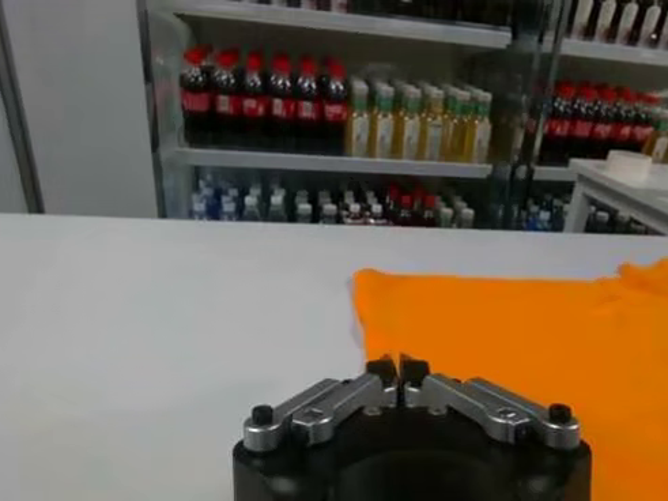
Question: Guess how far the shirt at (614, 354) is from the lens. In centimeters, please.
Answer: 34.7 centimeters

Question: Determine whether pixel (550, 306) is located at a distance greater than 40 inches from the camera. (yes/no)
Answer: No

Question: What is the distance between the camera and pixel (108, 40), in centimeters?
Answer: 159.2 centimeters

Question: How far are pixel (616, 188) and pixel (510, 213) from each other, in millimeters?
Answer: 310 millimeters

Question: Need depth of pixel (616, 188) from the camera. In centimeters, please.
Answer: 97.0 centimeters

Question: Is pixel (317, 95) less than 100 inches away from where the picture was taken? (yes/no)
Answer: Yes

